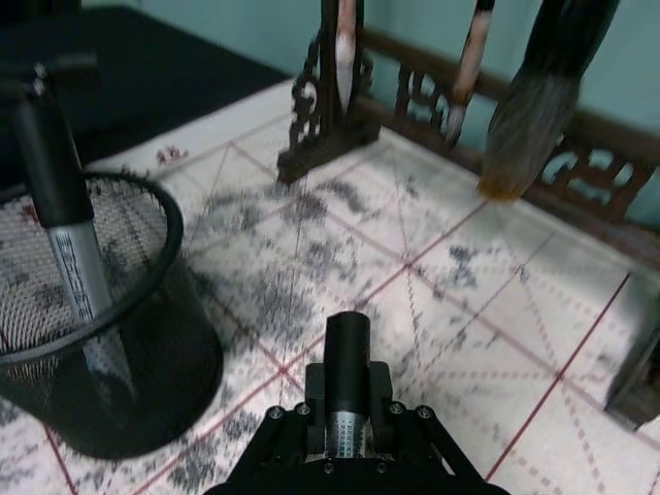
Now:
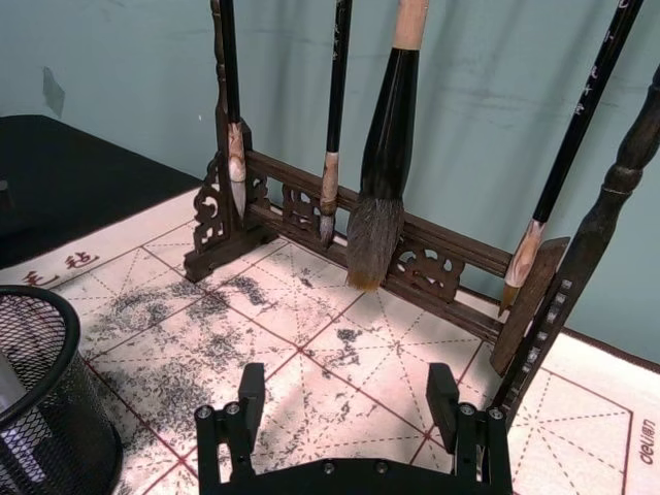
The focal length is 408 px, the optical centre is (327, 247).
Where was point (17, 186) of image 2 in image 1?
[105, 78]
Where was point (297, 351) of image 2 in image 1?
[405, 266]
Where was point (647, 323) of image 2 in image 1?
out of view
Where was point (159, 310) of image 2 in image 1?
[252, 212]
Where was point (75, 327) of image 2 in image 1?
[178, 222]
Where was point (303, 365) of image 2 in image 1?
[412, 283]
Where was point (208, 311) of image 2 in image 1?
[304, 217]
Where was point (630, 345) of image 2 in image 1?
out of view
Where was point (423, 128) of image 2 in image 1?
out of view
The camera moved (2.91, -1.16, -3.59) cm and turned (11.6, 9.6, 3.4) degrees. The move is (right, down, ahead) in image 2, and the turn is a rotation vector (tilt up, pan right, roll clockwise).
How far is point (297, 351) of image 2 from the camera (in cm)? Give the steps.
In image 1: (405, 266)
Lens distortion: small
Corrected for the turn = (405, 266) rotated by (-11.6, -9.6, -3.4) degrees = (340, 347)
Parallax in x = 340 − 297 = 43 px
Pixels from centre = 340 − 327 = 13 px
Depth = (focal length × move right − pixels from centre × move ahead) ÷ parallax = (408 × 2.91 − 13 × (-3.59)) ÷ 43 = (1187.28 − (-46.67)) ÷ 43 = 1233.95 ÷ 43 = 28.7 cm
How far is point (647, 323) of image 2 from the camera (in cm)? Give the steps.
In image 1: out of view, so can't triangulate
Depth ≈ 29.7 cm
